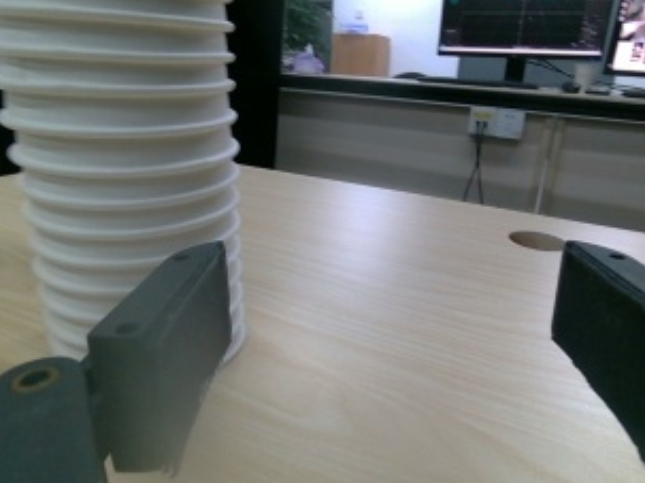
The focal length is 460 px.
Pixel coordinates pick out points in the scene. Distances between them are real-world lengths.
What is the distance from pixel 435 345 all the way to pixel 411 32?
9.500 ft

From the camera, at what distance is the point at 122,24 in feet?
0.50

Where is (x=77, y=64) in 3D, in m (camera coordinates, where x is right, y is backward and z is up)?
(-0.078, -0.153, 0.057)

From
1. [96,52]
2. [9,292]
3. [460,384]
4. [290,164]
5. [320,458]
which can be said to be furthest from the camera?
[290,164]

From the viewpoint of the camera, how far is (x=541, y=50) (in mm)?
1582

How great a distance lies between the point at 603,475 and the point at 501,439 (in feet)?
0.12

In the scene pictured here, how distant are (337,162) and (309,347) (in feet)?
5.22

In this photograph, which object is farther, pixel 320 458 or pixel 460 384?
pixel 460 384

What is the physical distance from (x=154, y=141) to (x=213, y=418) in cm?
11.0

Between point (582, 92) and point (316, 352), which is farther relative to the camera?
point (582, 92)

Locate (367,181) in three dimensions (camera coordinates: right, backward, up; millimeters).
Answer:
(173, -1754, 227)

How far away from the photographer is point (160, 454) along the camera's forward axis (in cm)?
7.5

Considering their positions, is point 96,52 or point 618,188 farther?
point 618,188

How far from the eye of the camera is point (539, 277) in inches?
12.74

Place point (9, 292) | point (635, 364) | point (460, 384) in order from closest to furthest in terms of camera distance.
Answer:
1. point (635, 364)
2. point (460, 384)
3. point (9, 292)

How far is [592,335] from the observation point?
8.5 cm

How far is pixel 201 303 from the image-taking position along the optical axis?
90mm

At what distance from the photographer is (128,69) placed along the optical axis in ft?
0.51

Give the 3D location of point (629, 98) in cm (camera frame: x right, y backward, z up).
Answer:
(89.7, -128.6, 41.8)

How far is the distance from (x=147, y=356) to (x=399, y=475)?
126 mm

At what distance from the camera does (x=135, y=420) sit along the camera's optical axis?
0.07 m

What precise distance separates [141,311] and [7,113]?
13.5 centimetres

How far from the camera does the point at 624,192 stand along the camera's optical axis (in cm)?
136.2
